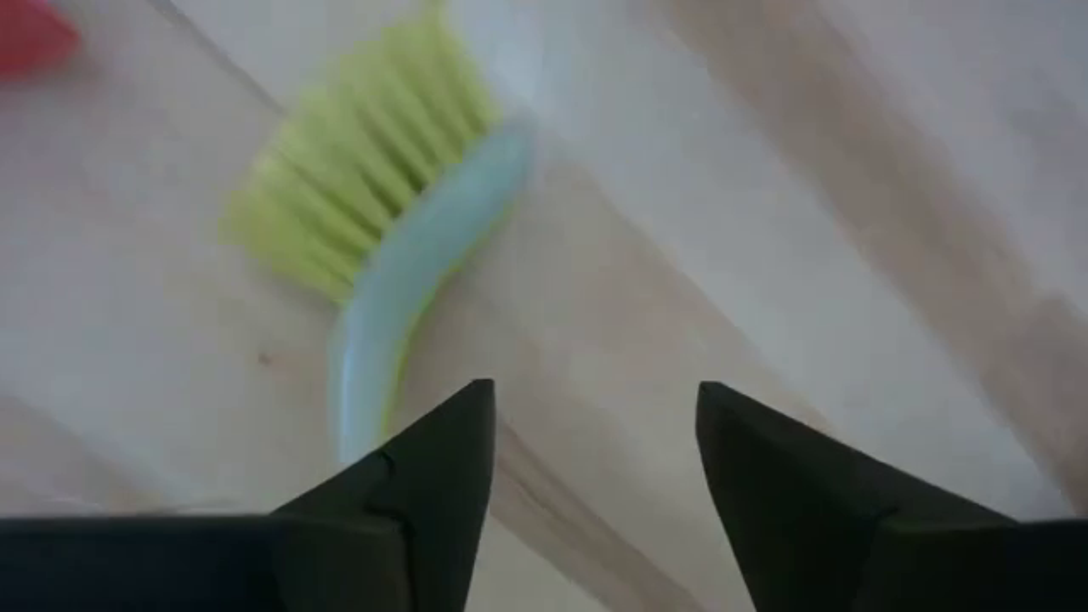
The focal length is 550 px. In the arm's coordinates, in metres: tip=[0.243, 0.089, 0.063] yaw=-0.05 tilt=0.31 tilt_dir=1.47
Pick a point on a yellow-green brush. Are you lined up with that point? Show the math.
Yellow-green brush: at (391, 170)
Spot straight below the gripper: (569, 348)
Gap right in the picture ≈ -0.051 m
Gap up in the picture ≈ 0.053 m
Picture right, in the arm's axes = (cos(yaw), sin(yaw)) = (cos(-0.05), sin(-0.05)) = (0.999, -0.050)
Picture up, in the arm's axes = (-sin(yaw), cos(yaw)) = (0.050, 0.999)
Move = gap right × picture right + gap up × picture up = -0.051 × (0.999, -0.050) + 0.053 × (0.050, 0.999) = (-0.048, 0.055) m
Target = tip + move = (0.243, 0.089) + (-0.048, 0.055) = (0.195, 0.144) m
Length of the move = √((-0.048)² + 0.055²) = 0.073 m
Lined up (within 0.02 m)? 0.073 ≥ 0.02, so no
